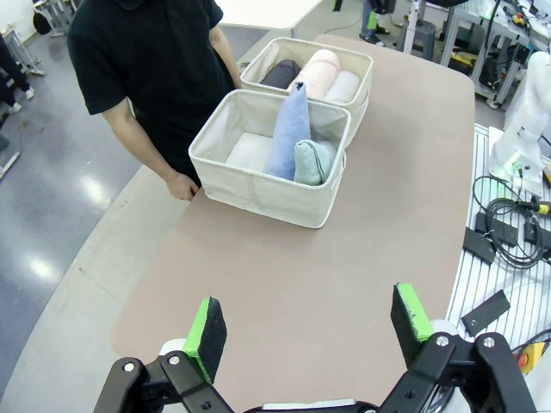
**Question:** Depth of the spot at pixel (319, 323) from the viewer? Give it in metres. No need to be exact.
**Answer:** 0.54 metres

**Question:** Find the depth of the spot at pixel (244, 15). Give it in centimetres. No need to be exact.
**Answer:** 118 centimetres

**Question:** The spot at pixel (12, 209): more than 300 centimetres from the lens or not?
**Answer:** no

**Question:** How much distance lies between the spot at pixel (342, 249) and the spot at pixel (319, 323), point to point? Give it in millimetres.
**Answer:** 156 millimetres

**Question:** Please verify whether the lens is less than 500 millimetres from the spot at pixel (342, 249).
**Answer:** no

